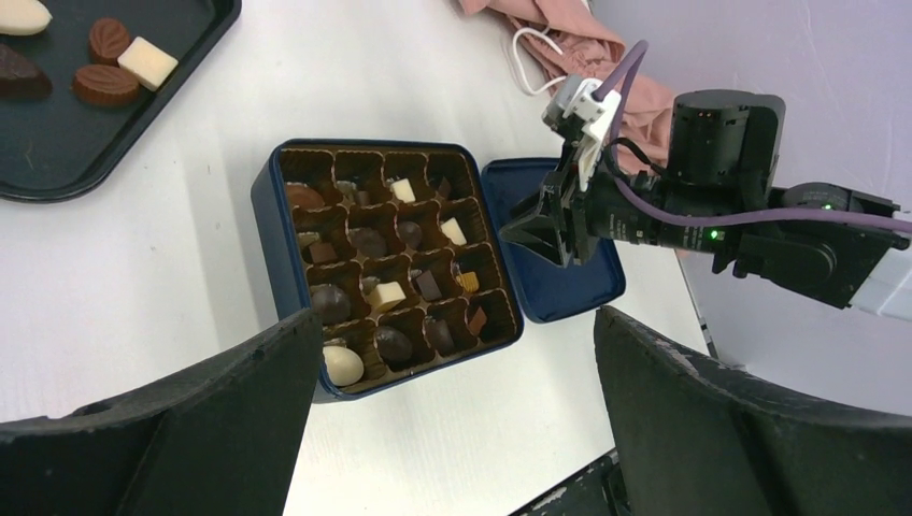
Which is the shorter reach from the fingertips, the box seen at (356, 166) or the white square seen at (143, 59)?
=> the box
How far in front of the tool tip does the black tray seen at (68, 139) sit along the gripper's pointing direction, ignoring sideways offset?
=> 0.166 m
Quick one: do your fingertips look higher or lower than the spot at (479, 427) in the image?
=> higher
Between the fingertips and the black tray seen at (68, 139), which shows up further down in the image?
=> the fingertips
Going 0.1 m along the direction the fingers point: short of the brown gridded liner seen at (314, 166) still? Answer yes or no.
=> yes
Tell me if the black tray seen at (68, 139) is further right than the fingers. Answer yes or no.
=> no
